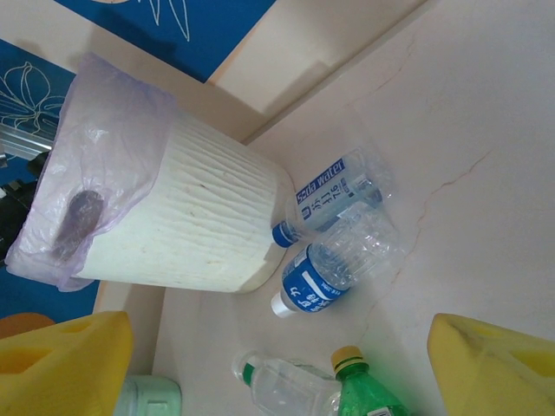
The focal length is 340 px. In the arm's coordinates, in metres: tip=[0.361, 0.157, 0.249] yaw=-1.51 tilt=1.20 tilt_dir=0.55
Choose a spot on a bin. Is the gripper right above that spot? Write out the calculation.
Bin: at (191, 216)
Where the gripper would land: (551, 368)
Offset right in the image: about -0.245 m
Offset up in the image: about 0.157 m
Image right, in the arm's axes = (cos(yaw), sin(yaw)) = (cos(-1.51), sin(-1.51)) = (0.061, -0.998)
Image up, in the arm's axes = (-sin(yaw), cos(yaw)) = (0.998, 0.061)
Move = offset right * image right + offset up * image up = -0.245 * (0.061, -0.998) + 0.157 * (0.998, 0.061) = (0.142, 0.254) m
Target = tip + move = (0.361, 0.157) + (0.142, 0.254) = (0.503, 0.411) m
Length of the move = sqrt(0.142^2 + 0.254^2) = 0.291 m
Lined up (within 0.02 m)? 0.291 >= 0.02, so no
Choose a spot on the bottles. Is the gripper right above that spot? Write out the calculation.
Bottles: at (325, 278)
Where the gripper would land: (551, 368)
Offset right in the image: about -0.147 m
Offset up in the image: about 0.085 m
Image right, in the arm's axes = (cos(yaw), sin(yaw)) = (cos(-1.51), sin(-1.51)) = (0.061, -0.998)
Image up, in the arm's axes = (-sin(yaw), cos(yaw)) = (0.998, 0.061)
Move = offset right * image right + offset up * image up = -0.147 * (0.061, -0.998) + 0.085 * (0.998, 0.061) = (0.076, 0.152) m
Target = tip + move = (0.361, 0.157) + (0.076, 0.152) = (0.437, 0.309) m
Length of the move = sqrt(0.076^2 + 0.152^2) = 0.170 m
Lined up (within 0.02 m)? 0.170 >= 0.02, so no
